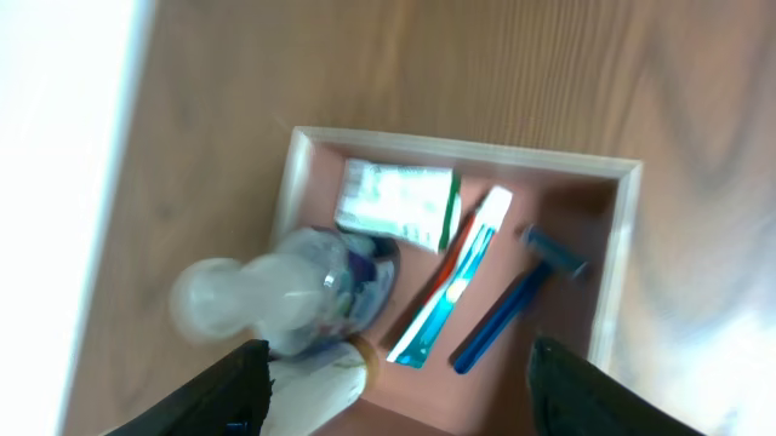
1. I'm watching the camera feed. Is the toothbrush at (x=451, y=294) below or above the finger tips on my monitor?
above
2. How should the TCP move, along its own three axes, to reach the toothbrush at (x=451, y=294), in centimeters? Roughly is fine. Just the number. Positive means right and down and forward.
(4, 10, 16)
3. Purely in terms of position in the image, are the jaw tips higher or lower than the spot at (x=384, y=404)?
higher
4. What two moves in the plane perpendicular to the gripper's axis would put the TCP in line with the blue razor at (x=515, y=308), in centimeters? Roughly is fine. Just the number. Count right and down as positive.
(9, 11)
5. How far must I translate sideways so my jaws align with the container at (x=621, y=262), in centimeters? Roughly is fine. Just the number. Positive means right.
11
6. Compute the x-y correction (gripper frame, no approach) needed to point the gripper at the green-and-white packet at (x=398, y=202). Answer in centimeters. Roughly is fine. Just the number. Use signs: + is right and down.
(1, 5)
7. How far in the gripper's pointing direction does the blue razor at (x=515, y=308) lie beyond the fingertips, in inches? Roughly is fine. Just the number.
6
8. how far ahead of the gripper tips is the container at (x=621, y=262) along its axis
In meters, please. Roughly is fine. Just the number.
0.08
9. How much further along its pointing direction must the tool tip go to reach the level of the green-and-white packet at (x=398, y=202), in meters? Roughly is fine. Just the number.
0.20
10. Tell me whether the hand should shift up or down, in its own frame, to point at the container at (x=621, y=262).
down
